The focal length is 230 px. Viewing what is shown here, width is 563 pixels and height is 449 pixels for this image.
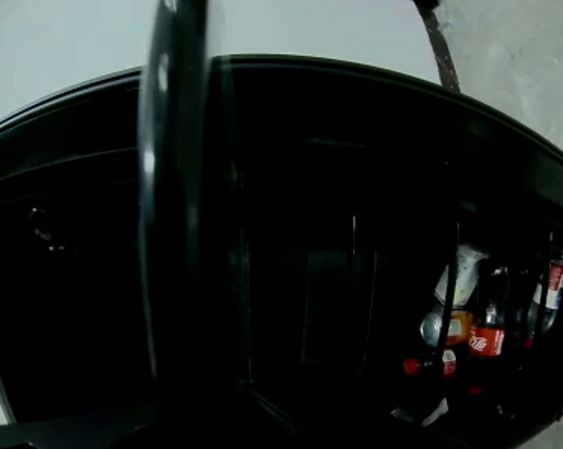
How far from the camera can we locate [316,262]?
45.3cm

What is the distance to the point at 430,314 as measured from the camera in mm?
394

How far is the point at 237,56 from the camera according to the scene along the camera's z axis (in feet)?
0.380

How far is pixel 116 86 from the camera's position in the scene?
0.320 feet

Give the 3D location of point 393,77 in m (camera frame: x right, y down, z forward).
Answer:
(0.061, -0.081, 0.113)

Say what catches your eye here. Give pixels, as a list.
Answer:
- bottles (495, 330)

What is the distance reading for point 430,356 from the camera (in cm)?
34.4

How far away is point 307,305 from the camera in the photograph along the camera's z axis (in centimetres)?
44.4

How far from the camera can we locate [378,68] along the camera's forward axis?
113 mm

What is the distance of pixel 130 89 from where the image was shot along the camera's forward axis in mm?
104
